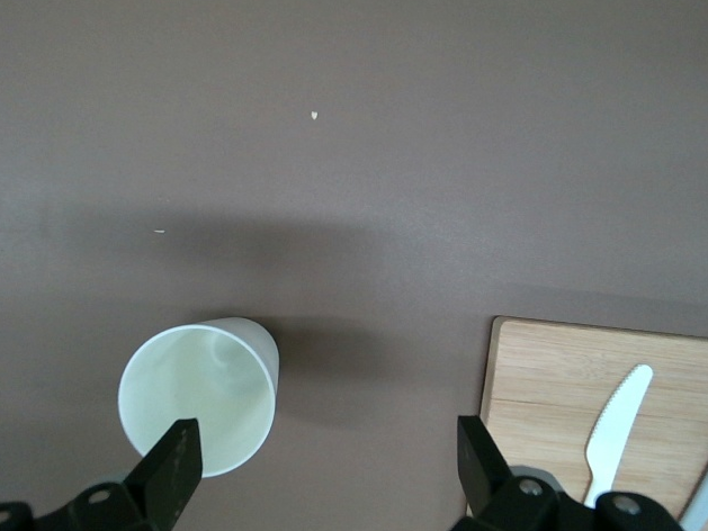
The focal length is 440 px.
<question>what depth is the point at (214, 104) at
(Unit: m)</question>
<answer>0.282 m.</answer>
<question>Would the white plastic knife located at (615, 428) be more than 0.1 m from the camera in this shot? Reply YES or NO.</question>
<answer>YES.</answer>
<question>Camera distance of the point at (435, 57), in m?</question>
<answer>0.283 m.</answer>
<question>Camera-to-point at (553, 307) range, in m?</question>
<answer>0.292 m.</answer>
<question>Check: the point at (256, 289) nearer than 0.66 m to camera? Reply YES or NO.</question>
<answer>YES.</answer>
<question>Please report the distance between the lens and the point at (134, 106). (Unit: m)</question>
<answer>0.281 m.</answer>
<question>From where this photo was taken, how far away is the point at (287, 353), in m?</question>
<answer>0.290 m.</answer>
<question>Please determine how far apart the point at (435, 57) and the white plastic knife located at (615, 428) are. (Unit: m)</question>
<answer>0.269 m.</answer>
